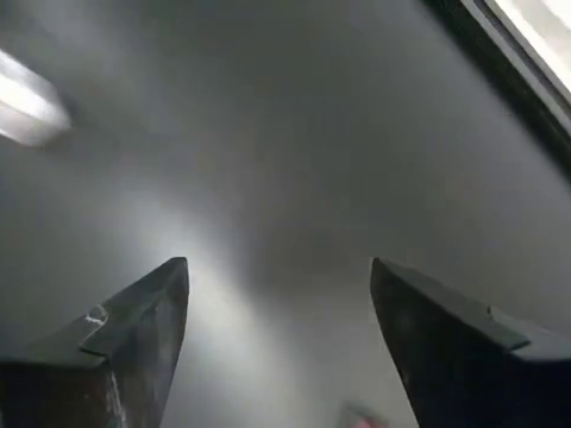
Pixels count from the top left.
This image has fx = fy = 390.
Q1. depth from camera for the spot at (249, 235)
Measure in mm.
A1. 296

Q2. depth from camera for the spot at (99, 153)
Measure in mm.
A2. 302

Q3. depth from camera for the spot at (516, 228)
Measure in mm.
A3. 298

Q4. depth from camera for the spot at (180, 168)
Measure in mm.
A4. 301

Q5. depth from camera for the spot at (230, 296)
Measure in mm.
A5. 292

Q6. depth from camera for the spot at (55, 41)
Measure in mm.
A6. 311

